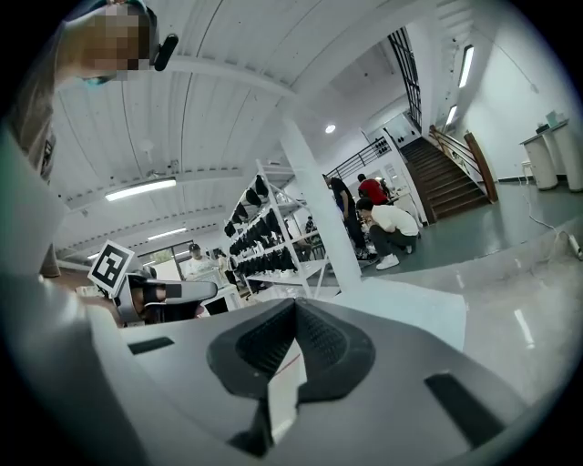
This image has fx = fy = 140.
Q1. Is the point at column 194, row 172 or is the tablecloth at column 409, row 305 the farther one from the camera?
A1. The point at column 194, row 172

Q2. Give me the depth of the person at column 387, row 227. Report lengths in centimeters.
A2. 131 cm

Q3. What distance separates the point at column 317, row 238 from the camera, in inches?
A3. 115 in

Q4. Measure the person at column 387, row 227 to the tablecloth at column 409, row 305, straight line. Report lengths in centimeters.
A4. 116 cm

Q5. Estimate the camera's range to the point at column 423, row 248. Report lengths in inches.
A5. 56 in

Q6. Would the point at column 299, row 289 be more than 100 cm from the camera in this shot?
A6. Yes

